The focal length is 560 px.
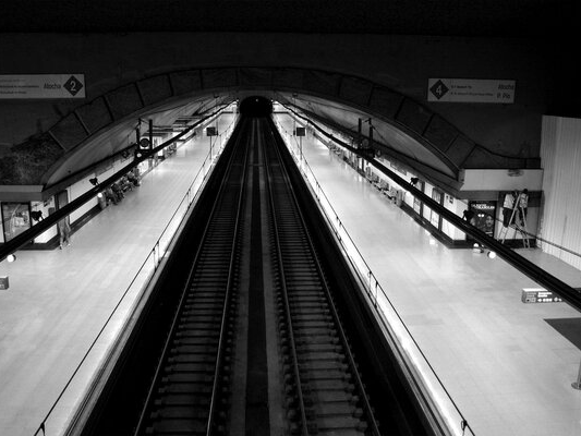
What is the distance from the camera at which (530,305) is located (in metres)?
11.5

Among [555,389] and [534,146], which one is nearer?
[555,389]

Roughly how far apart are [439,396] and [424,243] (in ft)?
26.3

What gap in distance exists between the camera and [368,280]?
37.3 feet

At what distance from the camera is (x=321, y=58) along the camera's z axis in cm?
1123

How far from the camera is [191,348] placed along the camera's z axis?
925 cm

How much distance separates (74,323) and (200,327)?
2312mm

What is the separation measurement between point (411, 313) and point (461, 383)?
2.44 m

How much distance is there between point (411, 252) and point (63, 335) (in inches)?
337

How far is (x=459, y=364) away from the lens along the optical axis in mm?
8789

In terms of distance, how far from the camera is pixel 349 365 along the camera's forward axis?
852 cm

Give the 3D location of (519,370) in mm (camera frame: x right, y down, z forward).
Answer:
(3531, 2347, 8792)

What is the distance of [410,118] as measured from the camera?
11889 mm

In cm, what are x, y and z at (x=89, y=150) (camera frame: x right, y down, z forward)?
(-519, -174, 1452)

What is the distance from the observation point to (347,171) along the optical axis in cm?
2755

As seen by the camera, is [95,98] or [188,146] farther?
[188,146]

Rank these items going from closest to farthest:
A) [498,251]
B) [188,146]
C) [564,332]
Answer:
[498,251]
[564,332]
[188,146]

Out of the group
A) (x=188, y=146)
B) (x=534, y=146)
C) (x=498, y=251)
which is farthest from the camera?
(x=188, y=146)

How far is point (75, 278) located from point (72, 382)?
4.83m

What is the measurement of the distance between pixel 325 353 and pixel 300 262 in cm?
467

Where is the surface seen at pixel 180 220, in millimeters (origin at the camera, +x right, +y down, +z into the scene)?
(-3344, 83, 17092)

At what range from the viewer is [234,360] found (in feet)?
29.0

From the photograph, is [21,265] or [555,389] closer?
[555,389]
